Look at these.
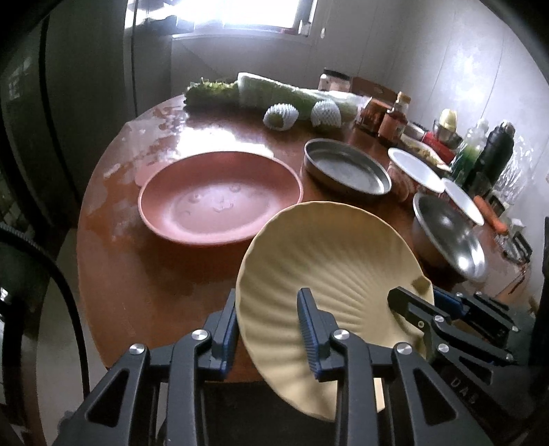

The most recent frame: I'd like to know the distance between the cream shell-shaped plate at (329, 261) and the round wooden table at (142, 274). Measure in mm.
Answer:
approximately 148mm
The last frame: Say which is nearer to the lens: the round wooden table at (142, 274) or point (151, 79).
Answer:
the round wooden table at (142, 274)
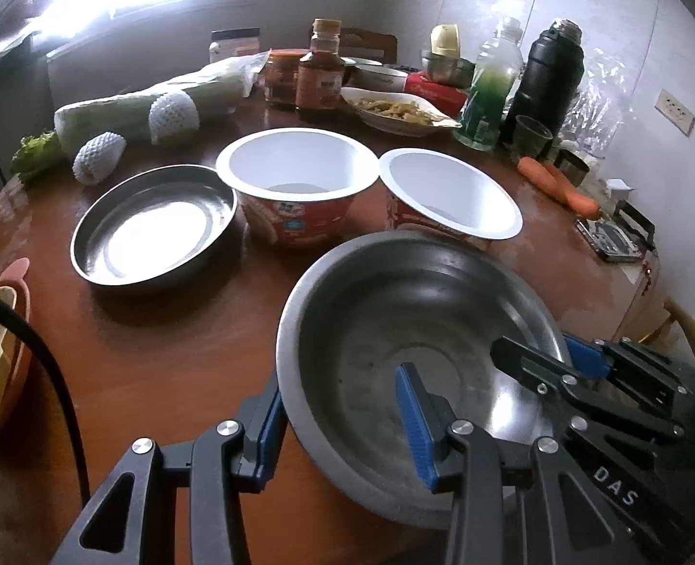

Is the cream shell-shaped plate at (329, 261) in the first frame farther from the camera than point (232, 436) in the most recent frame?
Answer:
yes
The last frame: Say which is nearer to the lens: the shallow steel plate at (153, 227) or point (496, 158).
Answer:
the shallow steel plate at (153, 227)
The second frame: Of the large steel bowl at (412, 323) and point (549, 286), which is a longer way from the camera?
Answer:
point (549, 286)
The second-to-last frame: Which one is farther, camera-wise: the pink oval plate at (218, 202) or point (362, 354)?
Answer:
the pink oval plate at (218, 202)
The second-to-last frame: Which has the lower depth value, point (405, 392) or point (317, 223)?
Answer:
point (405, 392)
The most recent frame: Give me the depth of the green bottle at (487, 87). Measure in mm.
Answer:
approximately 324mm
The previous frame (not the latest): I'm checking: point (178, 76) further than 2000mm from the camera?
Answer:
no
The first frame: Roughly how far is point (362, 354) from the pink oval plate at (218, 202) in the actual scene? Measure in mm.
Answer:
approximately 184mm
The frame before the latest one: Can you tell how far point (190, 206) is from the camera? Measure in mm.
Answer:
approximately 194mm
